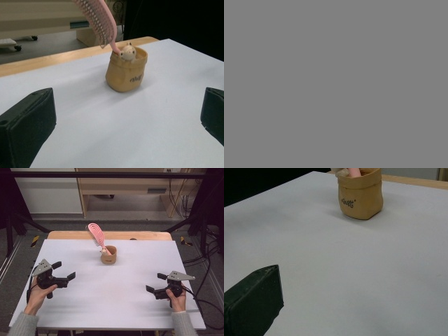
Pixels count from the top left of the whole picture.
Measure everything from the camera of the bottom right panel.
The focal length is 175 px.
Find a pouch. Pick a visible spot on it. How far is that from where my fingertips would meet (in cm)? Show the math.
Where the fingertips would meet: at (363, 269), depth ~ 11.2 cm
Pouch: at (359, 194), depth ~ 28.8 cm
Ahead = object depth - fingertip depth = 28.8 - 11.2 = 17.6 cm
Right of the fingertips ~ 0.7 cm
Down from the fingertips ~ -11.4 cm
Total distance = sqrt(ahead**2 + right**2 + down**2) = sqrt(17.6**2 + 0.7**2 + (-11.4)**2) = 21.0 cm
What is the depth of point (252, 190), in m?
0.671
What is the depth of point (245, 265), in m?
0.275
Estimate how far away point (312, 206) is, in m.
0.408
